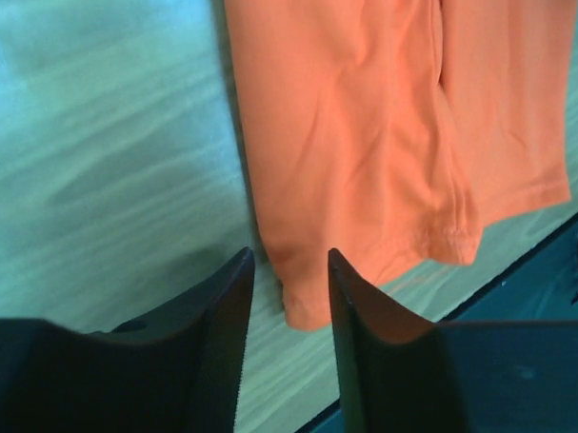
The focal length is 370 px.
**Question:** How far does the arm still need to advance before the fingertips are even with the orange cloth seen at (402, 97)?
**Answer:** Roughly 7.1 centimeters

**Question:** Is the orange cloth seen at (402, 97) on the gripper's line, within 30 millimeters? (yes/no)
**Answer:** No

